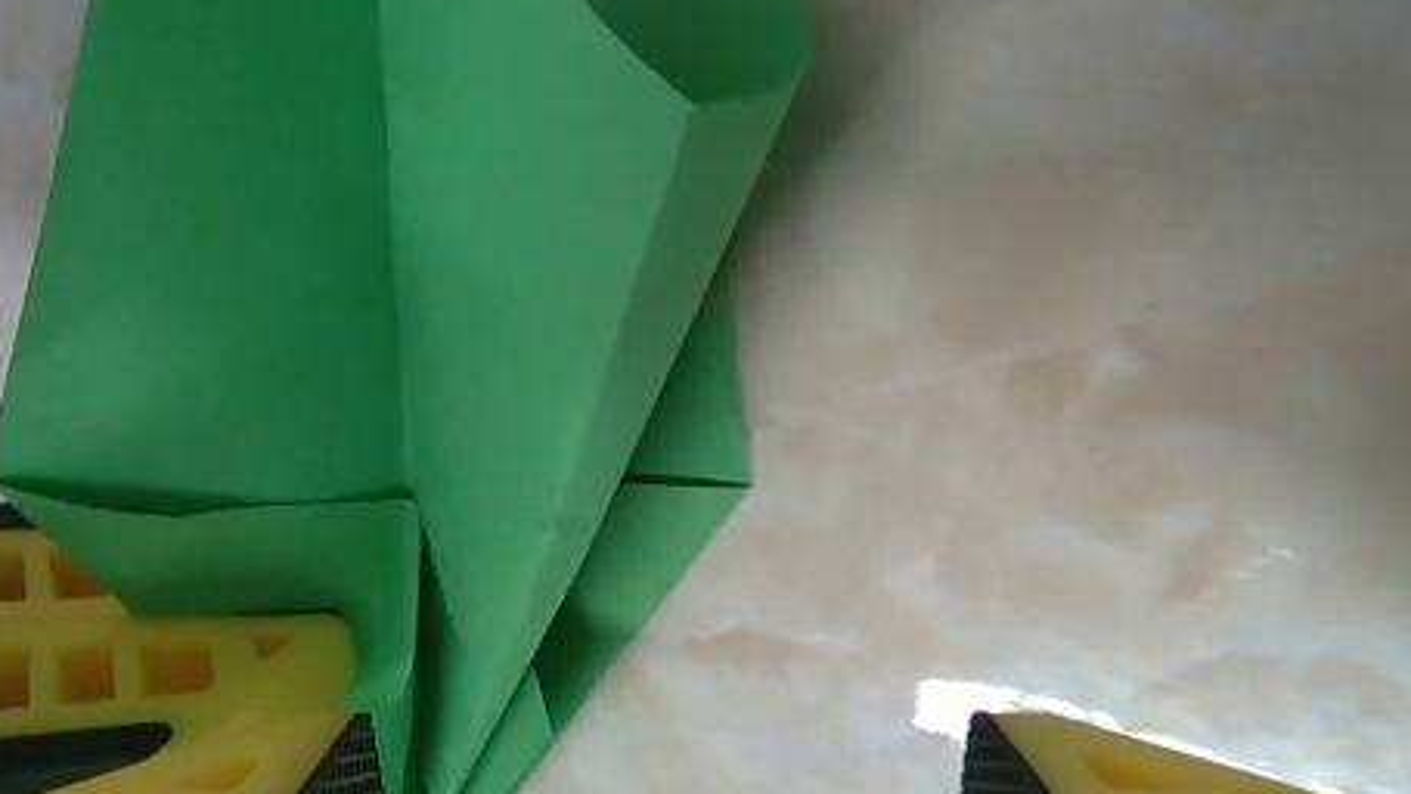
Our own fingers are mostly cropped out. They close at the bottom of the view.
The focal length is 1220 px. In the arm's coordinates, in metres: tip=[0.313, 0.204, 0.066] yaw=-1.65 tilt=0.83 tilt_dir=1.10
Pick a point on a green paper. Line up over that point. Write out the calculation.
Green paper: at (373, 352)
Going straight down, the gripper lands at: (1037, 577)
Offset right in the picture ≈ -0.088 m
Offset up in the picture ≈ 0.017 m
Picture right, in the arm's axes = (cos(yaw), sin(yaw)) = (cos(-1.65), sin(-1.65)) = (-0.079, -0.997)
Picture up, in the arm's axes = (-sin(yaw), cos(yaw)) = (0.997, -0.079)
Move = offset right * picture right + offset up * picture up = -0.088 * (-0.079, -0.997) + 0.017 * (0.997, -0.079) = (0.024, 0.086) m
Goal = tip + move = (0.313, 0.204) + (0.024, 0.086) = (0.337, 0.290) m
Distance to move = sqrt(0.024^2 + 0.086^2) = 0.089 m
Lined up to begin with (within 0.02 m)? 0.089 >= 0.02, so no
